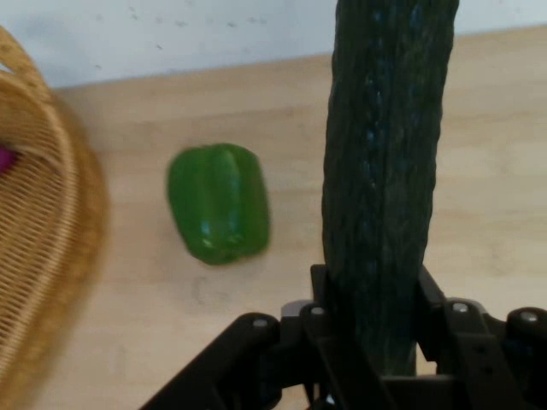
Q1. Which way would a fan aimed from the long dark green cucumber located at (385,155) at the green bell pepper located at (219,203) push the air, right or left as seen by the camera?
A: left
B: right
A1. A

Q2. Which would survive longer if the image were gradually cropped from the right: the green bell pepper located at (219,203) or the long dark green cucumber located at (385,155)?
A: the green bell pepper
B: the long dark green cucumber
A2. A

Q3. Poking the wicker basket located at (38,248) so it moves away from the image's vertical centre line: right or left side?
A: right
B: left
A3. A

